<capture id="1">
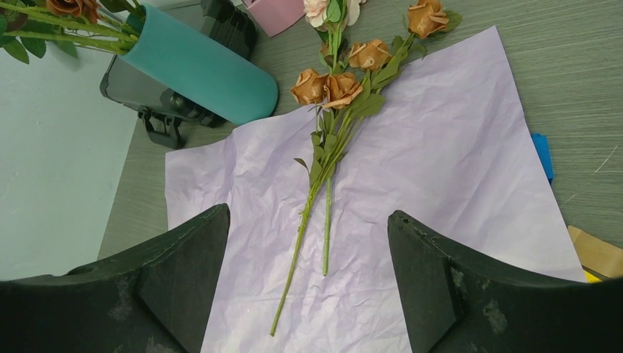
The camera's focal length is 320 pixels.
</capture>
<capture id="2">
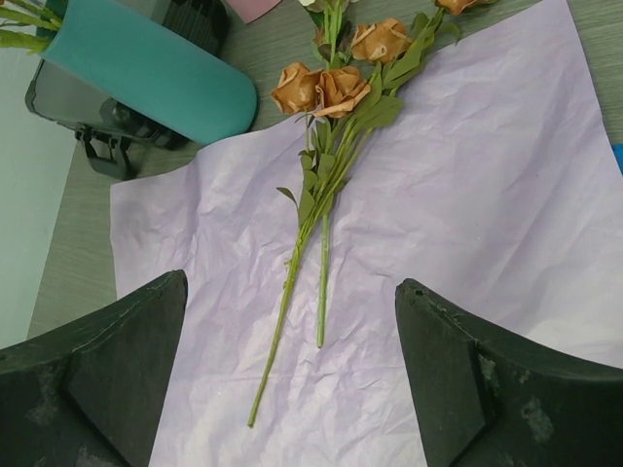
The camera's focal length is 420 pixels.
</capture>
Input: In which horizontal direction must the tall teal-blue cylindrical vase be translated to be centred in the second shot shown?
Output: right
